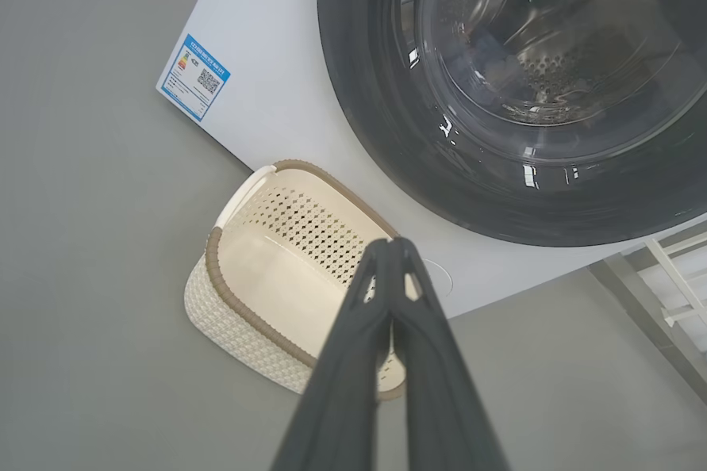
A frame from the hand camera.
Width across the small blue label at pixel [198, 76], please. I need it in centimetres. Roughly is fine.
approx. 7 centimetres
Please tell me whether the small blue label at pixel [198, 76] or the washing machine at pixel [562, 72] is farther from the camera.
the small blue label
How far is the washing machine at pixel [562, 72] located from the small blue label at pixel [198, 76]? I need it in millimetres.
approx. 431 millimetres
